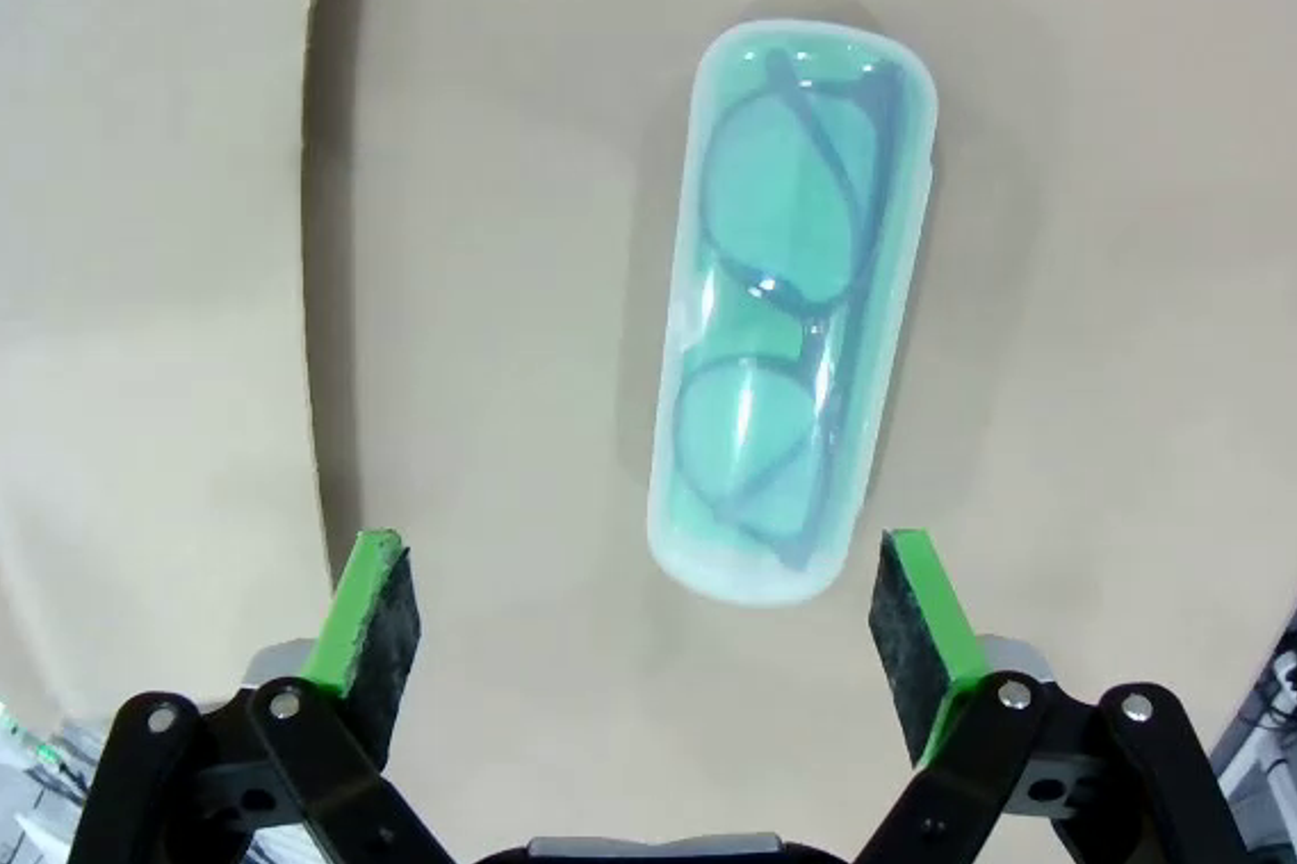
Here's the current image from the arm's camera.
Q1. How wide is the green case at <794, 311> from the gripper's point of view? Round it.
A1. 6cm

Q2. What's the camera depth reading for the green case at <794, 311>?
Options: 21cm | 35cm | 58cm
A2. 21cm

